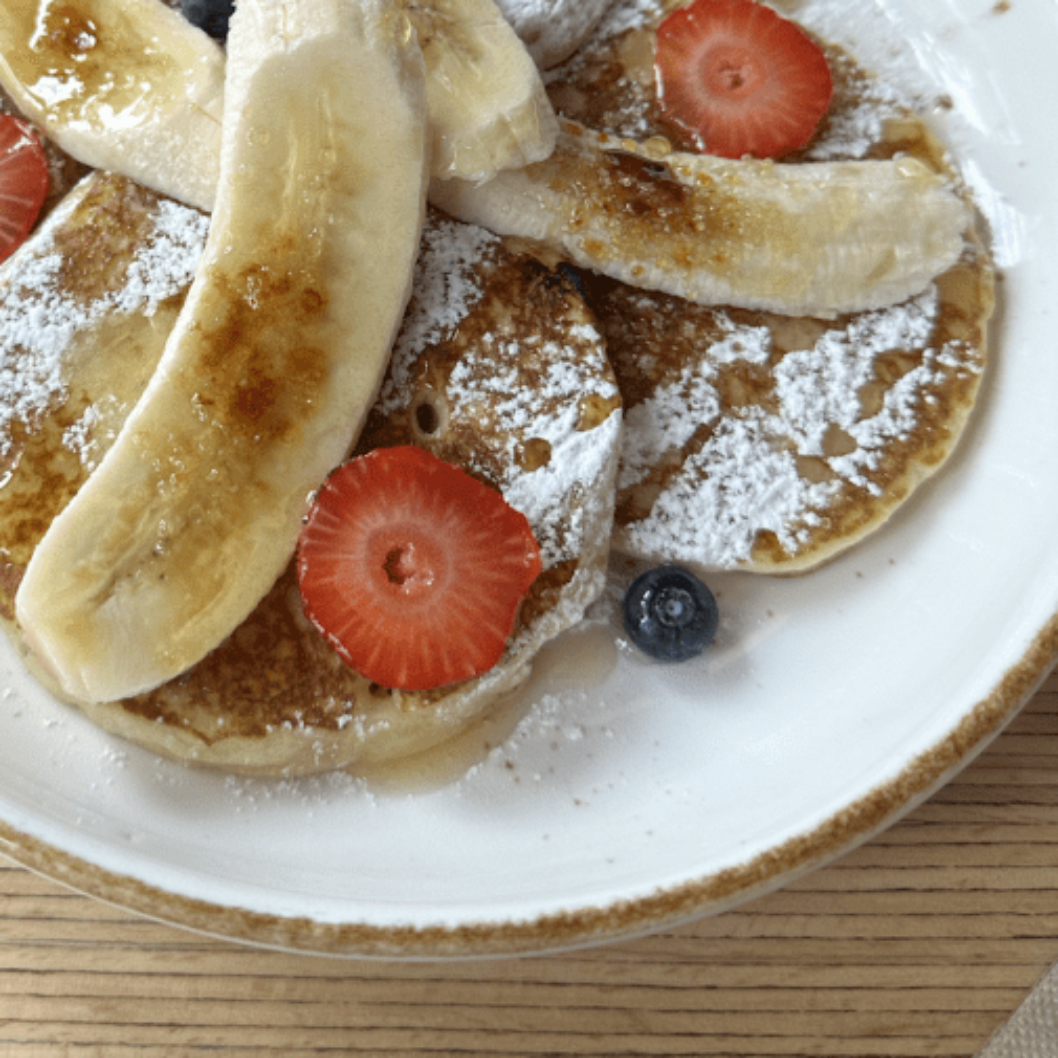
the strawberry slice at (x=413, y=568) breadth: 4 cm
